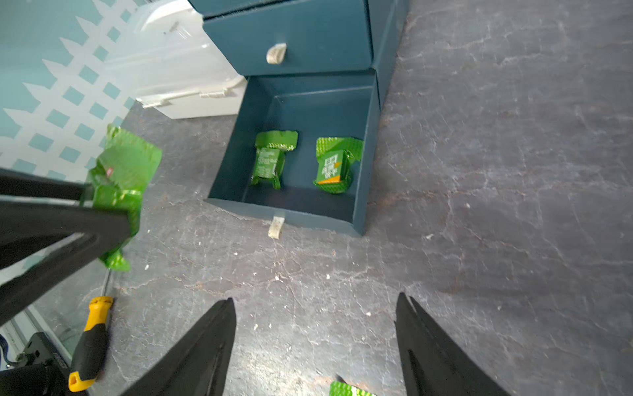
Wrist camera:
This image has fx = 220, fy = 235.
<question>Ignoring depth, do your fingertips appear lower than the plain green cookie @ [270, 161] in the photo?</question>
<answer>yes</answer>
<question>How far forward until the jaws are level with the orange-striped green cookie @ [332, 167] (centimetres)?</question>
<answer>about 18.9 centimetres</answer>
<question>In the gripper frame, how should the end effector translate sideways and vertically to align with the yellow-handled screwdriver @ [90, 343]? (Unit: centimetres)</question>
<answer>left by 31.4 centimetres, down by 23.0 centimetres</answer>
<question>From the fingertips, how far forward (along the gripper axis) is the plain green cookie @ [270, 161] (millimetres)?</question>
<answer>about 236 millimetres</answer>
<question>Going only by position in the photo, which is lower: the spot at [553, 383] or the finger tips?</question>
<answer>the spot at [553, 383]</answer>
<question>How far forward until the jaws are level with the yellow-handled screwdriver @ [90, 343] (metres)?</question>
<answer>about 0.126 metres</answer>
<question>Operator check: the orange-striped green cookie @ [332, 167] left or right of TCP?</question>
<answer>right</answer>
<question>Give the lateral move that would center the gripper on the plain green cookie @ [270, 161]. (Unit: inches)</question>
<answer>left by 2.4 inches</answer>
